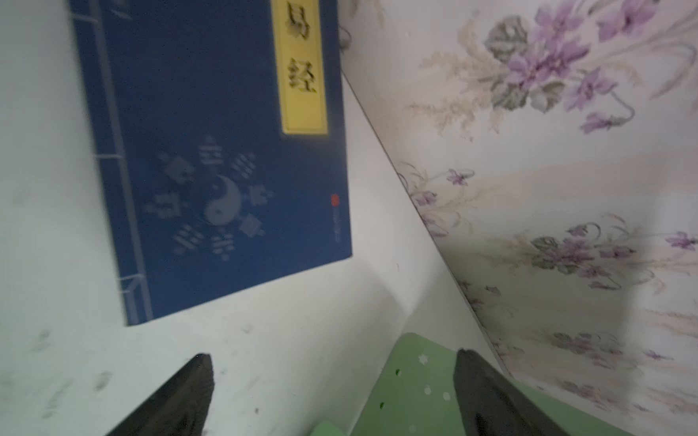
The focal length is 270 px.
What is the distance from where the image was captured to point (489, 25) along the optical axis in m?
0.17

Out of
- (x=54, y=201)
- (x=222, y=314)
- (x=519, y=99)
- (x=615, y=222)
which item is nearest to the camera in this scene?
(x=54, y=201)

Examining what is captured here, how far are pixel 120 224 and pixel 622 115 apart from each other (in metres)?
0.29

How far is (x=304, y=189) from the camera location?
17.0 centimetres

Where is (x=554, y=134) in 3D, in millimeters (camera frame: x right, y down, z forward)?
(155, -59, 208)

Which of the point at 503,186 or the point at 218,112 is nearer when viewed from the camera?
the point at 218,112

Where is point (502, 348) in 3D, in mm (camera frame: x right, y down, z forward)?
(309, 246, 555)

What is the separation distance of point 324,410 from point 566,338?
16.39 inches

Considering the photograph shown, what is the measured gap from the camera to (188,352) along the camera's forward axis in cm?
14.3

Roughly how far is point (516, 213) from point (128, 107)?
1.036 ft

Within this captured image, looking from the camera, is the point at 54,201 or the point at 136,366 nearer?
the point at 54,201

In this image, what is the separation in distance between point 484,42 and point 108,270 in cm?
24.5

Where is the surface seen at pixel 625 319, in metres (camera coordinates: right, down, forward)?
(0.332, 0.115, 0.338)

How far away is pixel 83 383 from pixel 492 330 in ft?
1.86

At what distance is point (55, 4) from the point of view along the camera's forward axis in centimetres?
9.9

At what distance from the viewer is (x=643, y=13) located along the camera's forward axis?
0.15 m

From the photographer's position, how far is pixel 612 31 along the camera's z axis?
0.15 m

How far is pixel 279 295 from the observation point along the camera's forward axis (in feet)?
0.59

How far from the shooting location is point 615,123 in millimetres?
188

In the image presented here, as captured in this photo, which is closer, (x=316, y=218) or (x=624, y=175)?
(x=316, y=218)

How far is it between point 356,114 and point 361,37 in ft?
0.17

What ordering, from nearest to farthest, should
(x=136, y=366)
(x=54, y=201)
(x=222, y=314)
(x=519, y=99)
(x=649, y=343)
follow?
(x=54, y=201), (x=136, y=366), (x=222, y=314), (x=519, y=99), (x=649, y=343)

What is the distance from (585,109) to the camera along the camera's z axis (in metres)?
0.19
